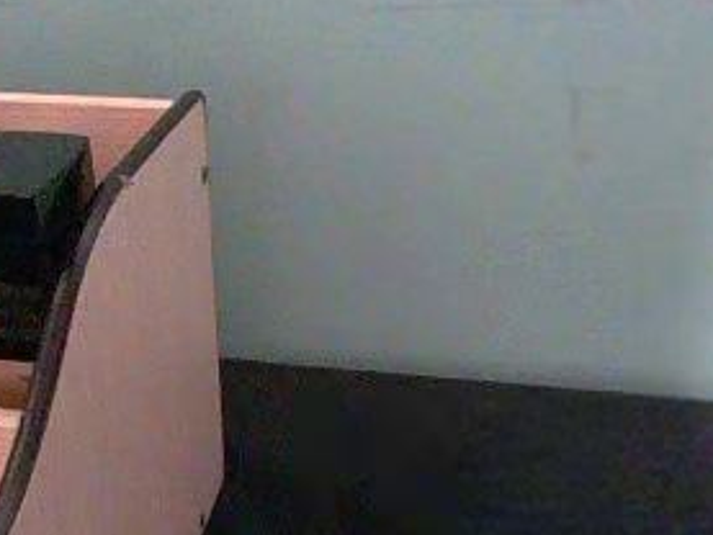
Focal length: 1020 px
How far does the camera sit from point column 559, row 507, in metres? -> About 0.34 metres.
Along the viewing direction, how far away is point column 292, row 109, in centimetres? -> About 38 centimetres.
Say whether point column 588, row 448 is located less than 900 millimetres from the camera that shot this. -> Yes.
